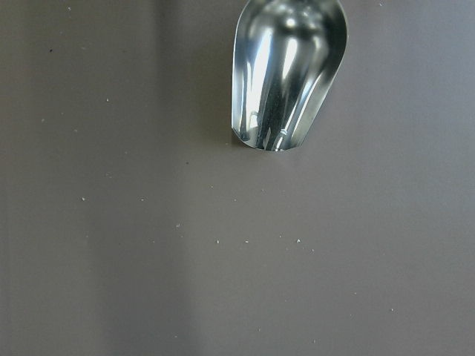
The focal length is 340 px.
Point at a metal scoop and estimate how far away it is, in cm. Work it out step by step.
Position in the image: (291, 41)
Edge pixels: (233, 73), (334, 76)
Size in pixels = √((334 − 233)² + (76 − 73)²) = 101 px
Actual size ≈ 9.1 cm
Distance = focal length × actual size / size in pixels = 340 × 9.1 / 101 = 30.6 cm
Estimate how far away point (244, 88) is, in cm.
31.1
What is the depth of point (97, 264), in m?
0.339
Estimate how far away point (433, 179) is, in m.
0.346
